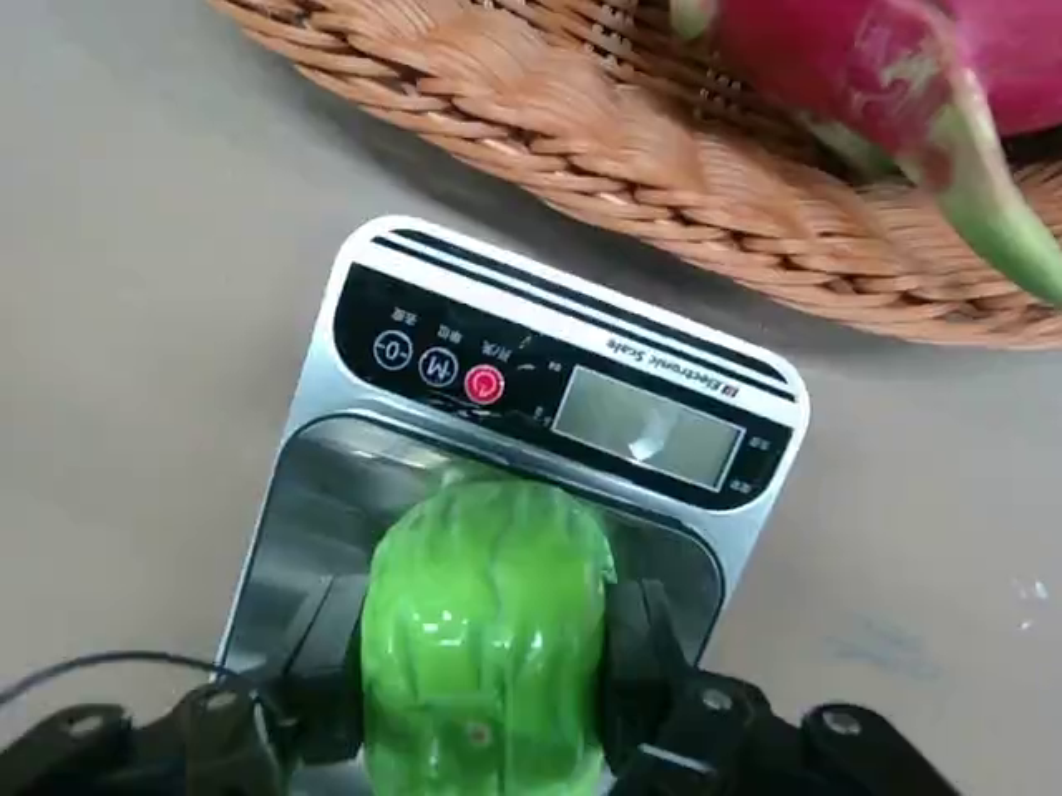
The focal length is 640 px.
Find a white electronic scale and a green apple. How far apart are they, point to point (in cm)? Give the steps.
White electronic scale: pixel (515, 431), depth: about 19.2 cm
Green apple: pixel (483, 622), depth: about 11.1 cm
Gap in the image plane: about 3.0 cm
Depth gap = 19.2 - 11.1 = 8.1 cm
Straight-line distance = sqrt(gap in the image plane^2 + depth gap^2) = sqrt(3.0^2 + 8.1^2) = 8.6 cm
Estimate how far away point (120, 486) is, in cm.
21.9
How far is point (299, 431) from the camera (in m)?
0.19
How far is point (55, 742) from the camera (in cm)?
8.4
